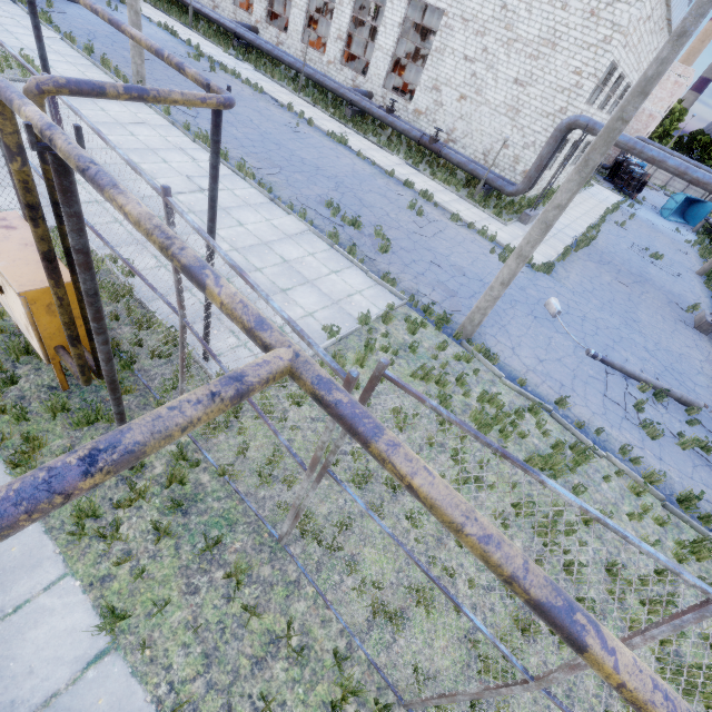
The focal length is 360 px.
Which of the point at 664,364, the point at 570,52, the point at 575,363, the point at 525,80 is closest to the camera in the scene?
the point at 575,363

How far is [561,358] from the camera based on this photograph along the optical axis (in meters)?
11.4

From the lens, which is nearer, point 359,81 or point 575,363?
point 575,363

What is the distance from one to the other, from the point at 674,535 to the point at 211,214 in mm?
11090

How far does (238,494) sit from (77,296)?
3.41 metres

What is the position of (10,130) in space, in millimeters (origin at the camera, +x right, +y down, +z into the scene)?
(-2596, -1693, 2676)

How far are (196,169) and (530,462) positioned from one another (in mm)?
13496

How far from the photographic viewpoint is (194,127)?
48.2ft

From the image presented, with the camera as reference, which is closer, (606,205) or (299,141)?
(299,141)

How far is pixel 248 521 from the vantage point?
527cm

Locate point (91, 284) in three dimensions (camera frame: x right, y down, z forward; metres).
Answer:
(-2.20, -0.60, 2.96)

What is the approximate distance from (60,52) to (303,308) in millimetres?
17991

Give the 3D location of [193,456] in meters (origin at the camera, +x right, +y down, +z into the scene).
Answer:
(-2.58, 1.60, 5.64)

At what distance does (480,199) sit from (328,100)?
45.7 ft

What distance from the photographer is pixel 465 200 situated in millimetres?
19938

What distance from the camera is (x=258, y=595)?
15.4 feet

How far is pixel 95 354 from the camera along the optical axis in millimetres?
4543

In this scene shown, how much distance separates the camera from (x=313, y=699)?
419 cm

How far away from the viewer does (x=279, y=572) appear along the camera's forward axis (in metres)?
4.95

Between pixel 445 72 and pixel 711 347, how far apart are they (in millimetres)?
22537

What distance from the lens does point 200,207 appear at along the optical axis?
10.7 m

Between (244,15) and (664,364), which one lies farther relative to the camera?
(244,15)

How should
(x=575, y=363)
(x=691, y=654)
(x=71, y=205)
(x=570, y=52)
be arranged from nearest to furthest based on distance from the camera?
1. (x=71, y=205)
2. (x=691, y=654)
3. (x=575, y=363)
4. (x=570, y=52)
